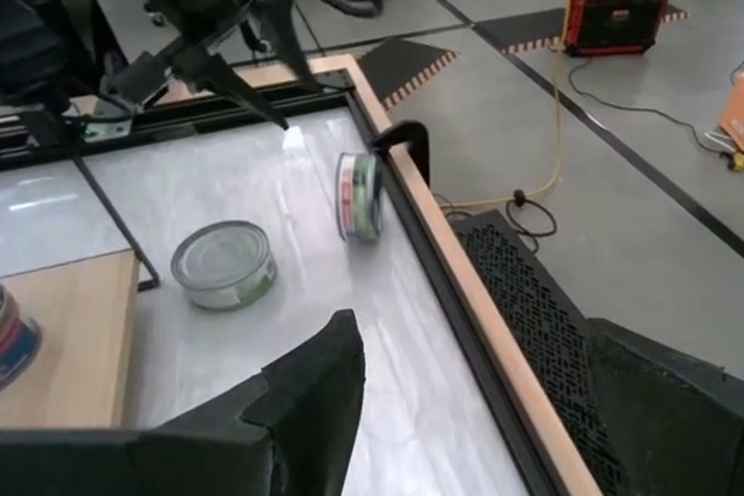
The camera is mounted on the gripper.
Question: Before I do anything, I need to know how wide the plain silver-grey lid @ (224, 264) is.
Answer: About 8.5cm

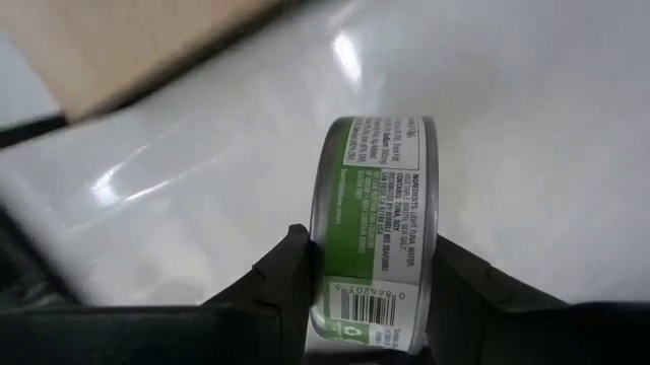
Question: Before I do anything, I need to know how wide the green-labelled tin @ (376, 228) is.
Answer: About 3.3cm

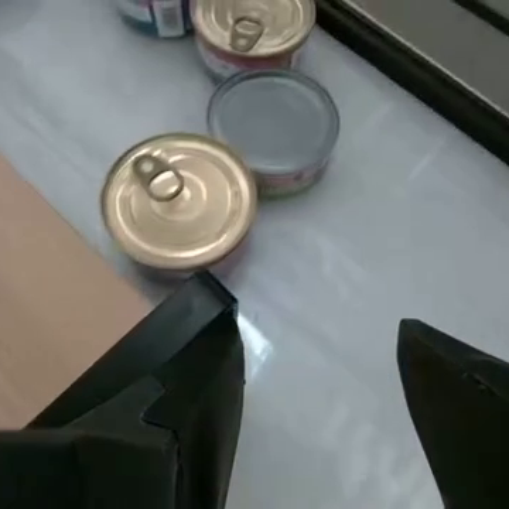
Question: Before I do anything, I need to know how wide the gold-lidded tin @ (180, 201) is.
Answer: About 8.2cm

